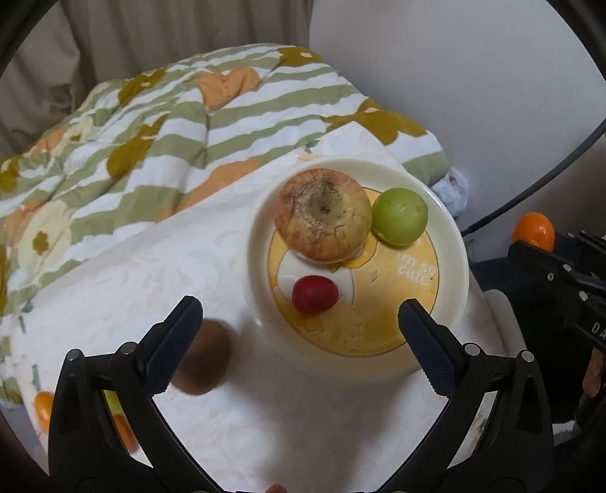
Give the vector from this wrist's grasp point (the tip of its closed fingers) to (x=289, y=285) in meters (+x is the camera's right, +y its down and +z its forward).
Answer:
(-0.010, 0.009, 0.057)

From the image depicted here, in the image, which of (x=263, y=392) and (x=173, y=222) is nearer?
(x=263, y=392)

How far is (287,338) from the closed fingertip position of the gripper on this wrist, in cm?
4.6

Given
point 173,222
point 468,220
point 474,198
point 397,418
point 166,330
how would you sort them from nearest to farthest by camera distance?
point 166,330, point 397,418, point 173,222, point 474,198, point 468,220

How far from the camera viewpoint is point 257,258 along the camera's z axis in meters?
0.179

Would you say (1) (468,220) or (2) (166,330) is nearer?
(2) (166,330)

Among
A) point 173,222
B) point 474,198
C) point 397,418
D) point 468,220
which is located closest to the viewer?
point 397,418

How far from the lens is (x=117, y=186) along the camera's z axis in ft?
1.433

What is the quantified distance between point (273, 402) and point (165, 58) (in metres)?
1.335

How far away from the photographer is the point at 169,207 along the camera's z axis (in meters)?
0.382

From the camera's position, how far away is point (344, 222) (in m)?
0.152

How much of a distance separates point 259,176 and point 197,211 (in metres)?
0.079

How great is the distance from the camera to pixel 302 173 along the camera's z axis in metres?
0.163

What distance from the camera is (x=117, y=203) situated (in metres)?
0.414

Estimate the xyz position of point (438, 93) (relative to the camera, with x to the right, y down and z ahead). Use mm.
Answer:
(419, -424, 528)

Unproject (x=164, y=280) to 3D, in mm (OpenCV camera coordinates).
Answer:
(-125, 44, 184)

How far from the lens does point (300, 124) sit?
489 mm

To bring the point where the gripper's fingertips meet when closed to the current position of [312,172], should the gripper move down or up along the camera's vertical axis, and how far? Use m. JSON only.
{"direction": "up", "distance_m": 0.077}

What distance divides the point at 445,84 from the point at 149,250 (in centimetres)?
78.9

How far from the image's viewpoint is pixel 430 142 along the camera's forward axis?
42.4cm

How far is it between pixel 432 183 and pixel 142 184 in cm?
59.4

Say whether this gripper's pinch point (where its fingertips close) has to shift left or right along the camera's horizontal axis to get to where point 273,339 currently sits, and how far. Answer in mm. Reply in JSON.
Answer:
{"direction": "left", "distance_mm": 19}

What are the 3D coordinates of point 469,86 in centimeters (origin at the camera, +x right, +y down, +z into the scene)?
(46.3, -40.1, 41.9)

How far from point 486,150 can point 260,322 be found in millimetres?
705

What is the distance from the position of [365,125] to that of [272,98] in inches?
12.61

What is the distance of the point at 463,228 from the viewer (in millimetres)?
669

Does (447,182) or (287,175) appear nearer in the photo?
(287,175)
